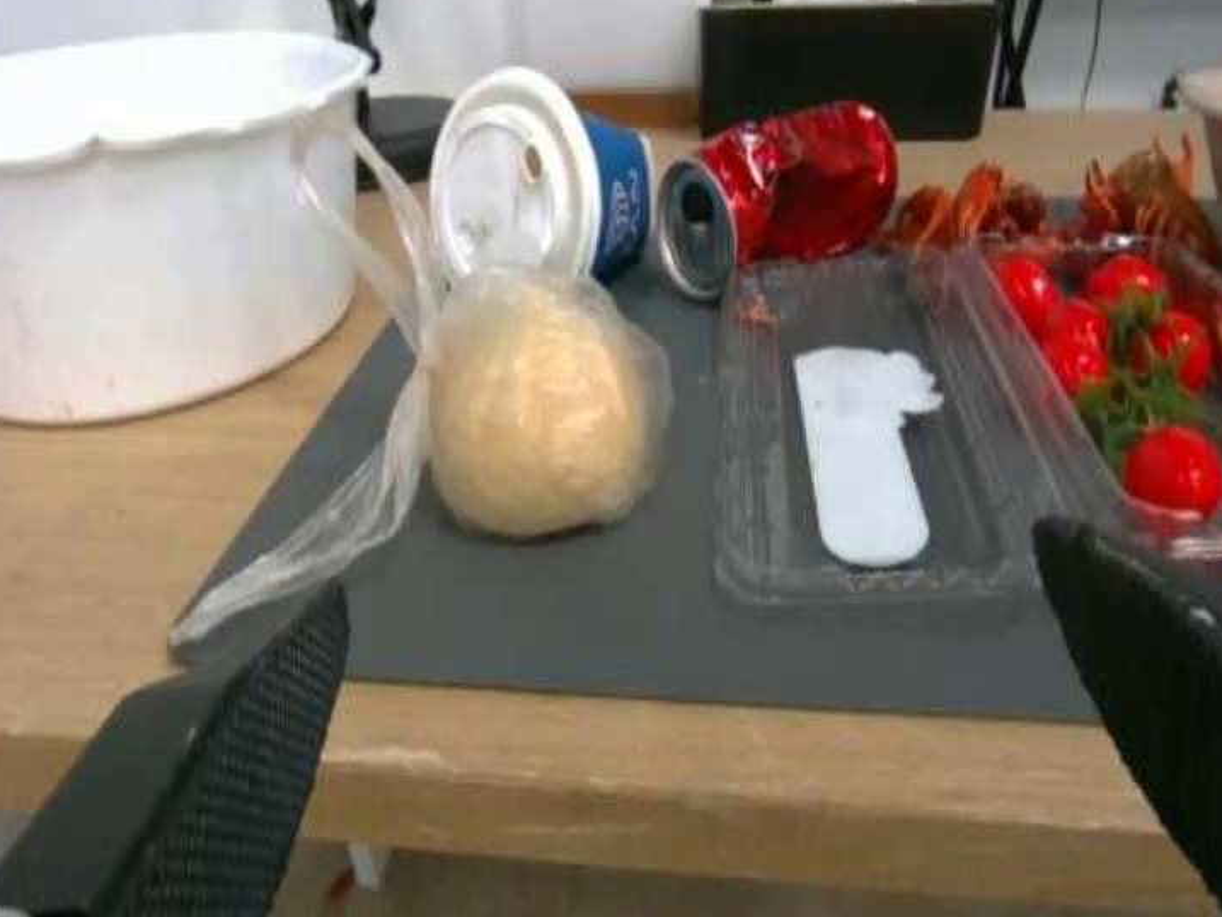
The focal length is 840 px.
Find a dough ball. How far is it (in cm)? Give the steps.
Position in the image: (541, 408)
Opposite edges: (430, 403), (651, 403)
Apparent size = 651 - 430 = 221 px
Physical size ≈ 7.5 cm
Depth = focal length · physical size / apparent size = 840 · 7.5 / 221 = 28.5 cm
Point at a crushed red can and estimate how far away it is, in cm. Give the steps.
Position in the image: (796, 183)
Opposite edges: (657, 236), (895, 152)
Apparent size = √((895 - 657)² + (236 - 152)²) = 252 px
Physical size ≈ 13.9 cm
Depth = focal length · physical size / apparent size = 840 · 13.9 / 252 = 46.3 cm
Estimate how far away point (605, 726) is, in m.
0.223
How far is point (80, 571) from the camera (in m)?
0.282
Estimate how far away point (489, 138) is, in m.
0.375
